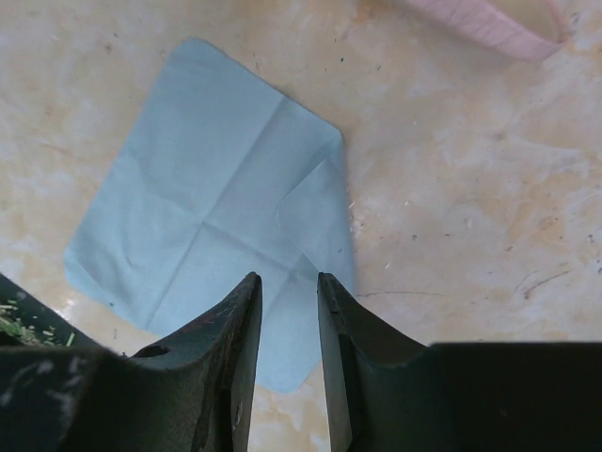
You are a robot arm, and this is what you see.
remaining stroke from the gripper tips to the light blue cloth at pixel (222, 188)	45 mm.
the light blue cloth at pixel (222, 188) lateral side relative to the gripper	Left.
